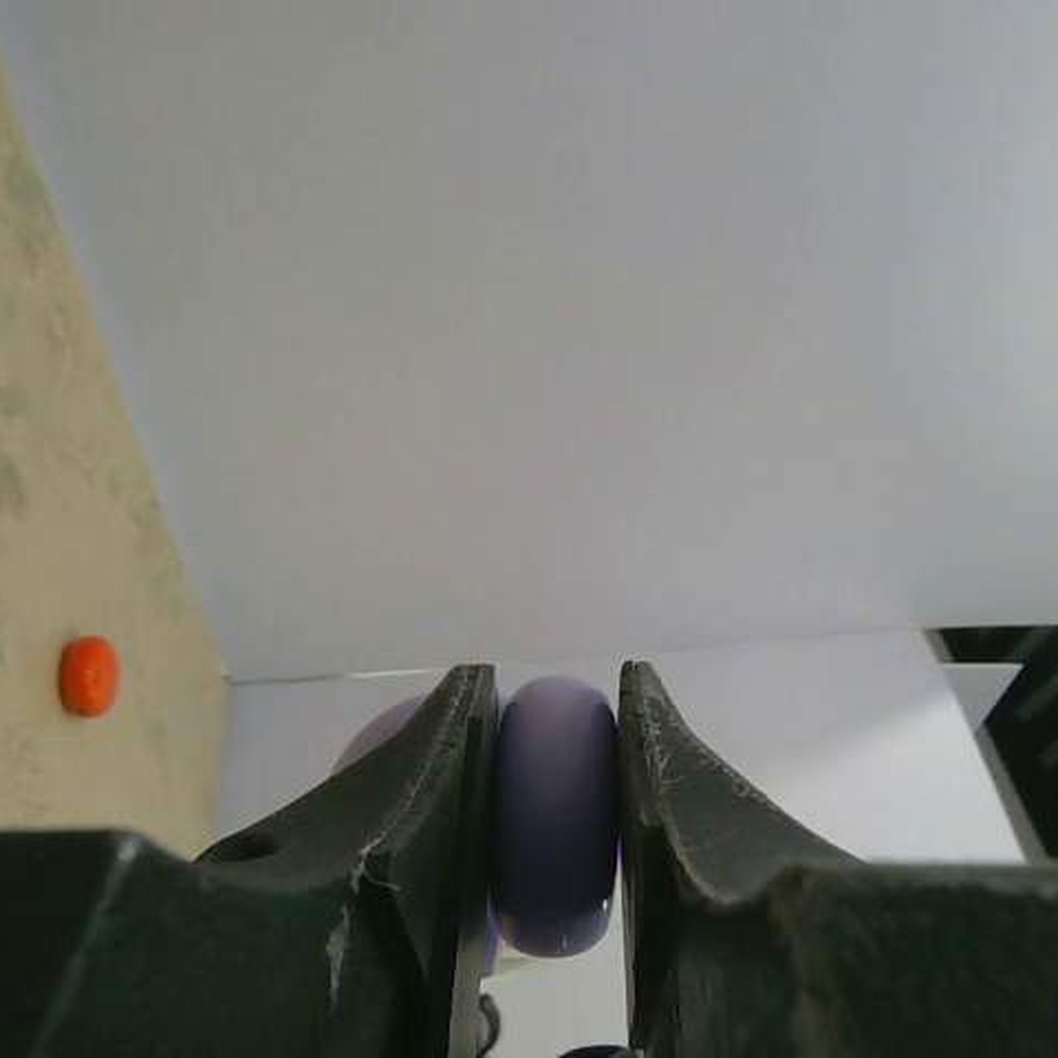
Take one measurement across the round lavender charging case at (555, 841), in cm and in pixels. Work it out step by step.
True size: about 4.0 cm
Edge pixels: (550, 958), (563, 678)
Size in the image = sqrt((563 - 550)^2 + (958 - 678)^2) = 280 px
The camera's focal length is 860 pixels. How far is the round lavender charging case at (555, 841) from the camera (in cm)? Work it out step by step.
Distance from the camera = focal length * true size / size in the image = 860 * 4.0 / 280 = 12.3 cm
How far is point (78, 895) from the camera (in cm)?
3.2
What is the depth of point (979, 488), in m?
0.991
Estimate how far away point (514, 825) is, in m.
0.120
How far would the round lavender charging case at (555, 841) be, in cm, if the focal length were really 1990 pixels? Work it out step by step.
Distance from the camera = focal length * true size / size in the image = 1990 * 4.0 / 280 = 28.4 cm
